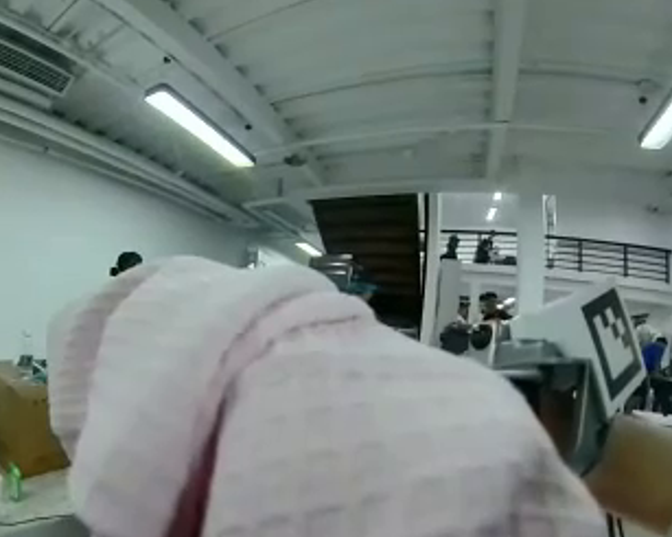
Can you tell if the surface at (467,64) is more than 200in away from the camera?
no
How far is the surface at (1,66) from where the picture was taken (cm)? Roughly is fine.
128cm
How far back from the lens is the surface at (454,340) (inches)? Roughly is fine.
135in
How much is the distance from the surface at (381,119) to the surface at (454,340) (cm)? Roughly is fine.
218cm
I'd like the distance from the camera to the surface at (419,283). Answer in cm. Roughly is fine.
496cm
